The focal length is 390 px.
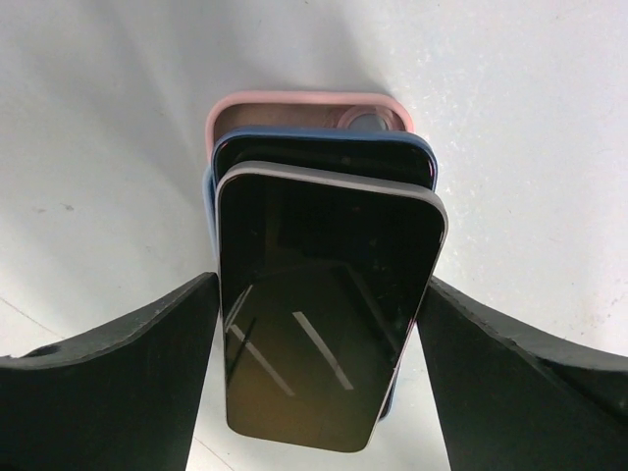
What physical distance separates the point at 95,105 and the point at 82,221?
0.168ft

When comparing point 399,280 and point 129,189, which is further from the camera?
point 129,189

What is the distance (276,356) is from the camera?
15.0cm

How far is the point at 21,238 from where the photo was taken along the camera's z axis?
0.166 meters

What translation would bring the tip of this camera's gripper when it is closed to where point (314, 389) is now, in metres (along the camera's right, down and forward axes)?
(0.000, 0.046, 0.010)

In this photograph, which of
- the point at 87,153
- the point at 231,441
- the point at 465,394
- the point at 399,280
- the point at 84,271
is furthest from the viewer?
the point at 231,441

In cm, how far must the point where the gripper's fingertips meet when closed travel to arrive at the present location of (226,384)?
5.9

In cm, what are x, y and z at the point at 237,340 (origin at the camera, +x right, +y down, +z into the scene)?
(-3.1, 3.9, 14.6)

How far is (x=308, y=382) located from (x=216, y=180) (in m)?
0.090

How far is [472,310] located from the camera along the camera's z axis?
0.332 ft

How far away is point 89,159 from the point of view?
0.492 ft

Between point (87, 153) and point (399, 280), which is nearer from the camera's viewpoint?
point (399, 280)

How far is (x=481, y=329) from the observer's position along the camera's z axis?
0.290 feet

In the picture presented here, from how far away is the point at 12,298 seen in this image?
18.2 cm

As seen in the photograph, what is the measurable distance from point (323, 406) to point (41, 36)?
6.88 inches

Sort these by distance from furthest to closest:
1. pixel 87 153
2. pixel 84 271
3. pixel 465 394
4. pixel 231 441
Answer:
pixel 231 441
pixel 84 271
pixel 87 153
pixel 465 394

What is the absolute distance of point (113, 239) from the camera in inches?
6.61

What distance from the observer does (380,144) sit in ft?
0.362

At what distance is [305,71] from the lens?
137 mm

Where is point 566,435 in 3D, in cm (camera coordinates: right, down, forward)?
(4.0, 3.2, 6.1)

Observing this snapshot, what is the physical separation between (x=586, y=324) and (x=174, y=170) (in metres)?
0.216

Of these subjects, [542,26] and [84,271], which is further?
[84,271]

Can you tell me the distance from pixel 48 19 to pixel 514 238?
0.199 meters

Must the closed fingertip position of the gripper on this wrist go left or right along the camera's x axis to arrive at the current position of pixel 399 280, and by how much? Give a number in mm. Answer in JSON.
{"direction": "right", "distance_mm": 28}

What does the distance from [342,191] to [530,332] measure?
5.9 cm

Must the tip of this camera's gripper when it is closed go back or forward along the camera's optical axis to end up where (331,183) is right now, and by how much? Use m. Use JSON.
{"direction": "back", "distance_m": 0.040}

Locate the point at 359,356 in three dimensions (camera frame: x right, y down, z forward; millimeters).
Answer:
(16, 46, 148)
